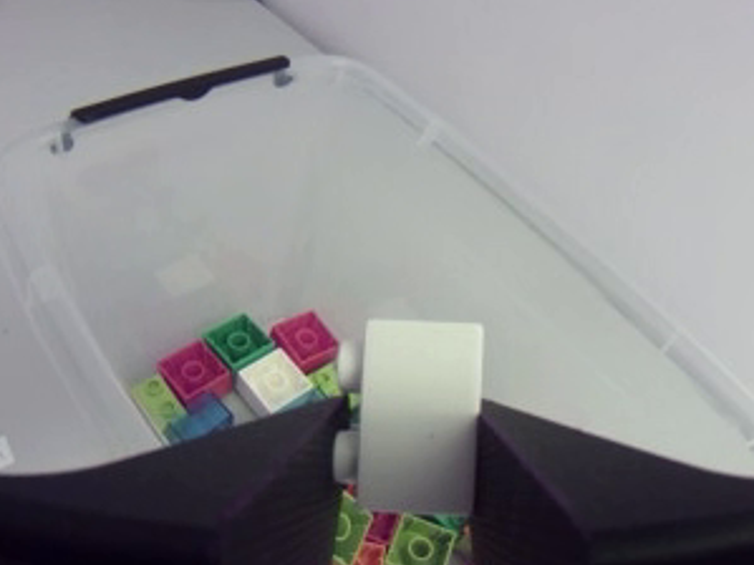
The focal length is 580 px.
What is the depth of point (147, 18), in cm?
60.8
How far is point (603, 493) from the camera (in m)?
0.05
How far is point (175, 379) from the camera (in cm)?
29.8
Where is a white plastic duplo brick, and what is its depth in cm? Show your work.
Location: (414, 394)
Opposite edges: (401, 514), (415, 320)
Size in pixels = sqrt((415 - 401)^2 + (514 - 320)^2) = 195 px
Real size ≈ 3.1 cm
Distance from the camera = focal length * real size / size in pixels = 580 * 3.1 / 195 = 9.2 cm
